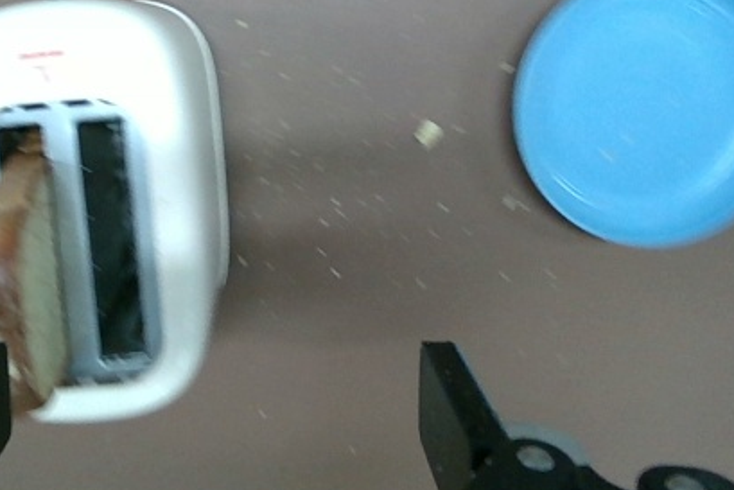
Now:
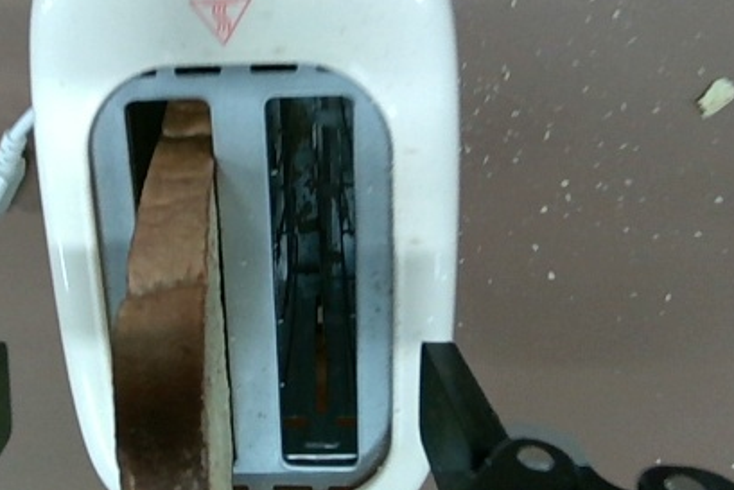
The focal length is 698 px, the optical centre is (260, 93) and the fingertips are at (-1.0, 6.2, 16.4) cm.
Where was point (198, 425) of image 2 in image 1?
[13, 266]
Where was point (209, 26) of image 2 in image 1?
[38, 80]
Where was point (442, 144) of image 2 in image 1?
[181, 143]
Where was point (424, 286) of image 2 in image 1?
[175, 231]
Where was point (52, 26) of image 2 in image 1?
out of view
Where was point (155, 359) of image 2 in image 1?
out of view
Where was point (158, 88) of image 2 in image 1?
[12, 119]
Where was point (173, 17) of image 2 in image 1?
[18, 76]
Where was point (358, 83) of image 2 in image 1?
[124, 109]
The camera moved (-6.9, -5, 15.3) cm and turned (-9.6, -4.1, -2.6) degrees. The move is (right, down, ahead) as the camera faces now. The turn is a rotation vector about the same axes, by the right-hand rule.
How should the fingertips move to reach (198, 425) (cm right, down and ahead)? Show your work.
Match in image 1: (13, 266)
Lens distortion: small
Corrected for the turn = (13, 266) rotated by (9.6, 4.1, 2.6) degrees = (69, 134)
Disparity in y = 134 − 425 = -291 px
Pixels from centre = 134 − 93 = 41 px
Depth = (focal length × move down − pixels from centre × move ahead) ÷ disparity = (698 × (-5) − 41 × 15.3) ÷ (-291) = (-3490 − 627.3) ÷ (-291) = -4117.3 ÷ (-291) = 14.1 cm
Right of the camera = (x − centre x) × depth ÷ focal length = (198 − 260) × 14.1 ÷ 698 = -1.3 cm
Down from the camera = (y − centre y) × depth ÷ focal length = (425 − 93) × 14.1 ÷ 698 = 6.7 cm
From the fingertips = (right, down, depth) − fingertips = (-1.3, 6.7, 14.1) − (-1.0, 6.2, 16.4) = (-0.3, 0.5, -2.3) cm
Between the fingers? yes
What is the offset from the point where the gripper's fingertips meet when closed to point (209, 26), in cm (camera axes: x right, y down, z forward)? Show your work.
Match in image 1: (38, 80)
Lens distortion: small
Corrected for the turn = (38, 80) rotated by (9.6, 4.1, 2.6) degrees = (92, -46)
Disparity in x = 92 − 209 = -117 px
Pixels from centre = 92 − 260 = -168 px
Depth = (focal length × move right − pixels from centre × move ahead) ÷ disparity = (698 × (-6.9) − (-168) × 15.3) ÷ (-117) = (-4816.2 − (-2570.4)) ÷ (-117) = -2245.8 ÷ (-117) = 19.2 cm
Right of the camera = (x − centre x) × depth ÷ focal length = (209 − 260) × 19.2 ÷ 698 = -1.4 cm
Down from the camera = (y − centre y) × depth ÷ focal length = (26 − 93) × 19.2 ÷ 698 = -1.8 cm
From the fingertips = (right, down, depth) − fingertips = (-1.4, -1.8, 19.2) − (-1.0, 6.2, 16.4) = (-0.4, -8.0, 2.8) cm
Between the fingers? no
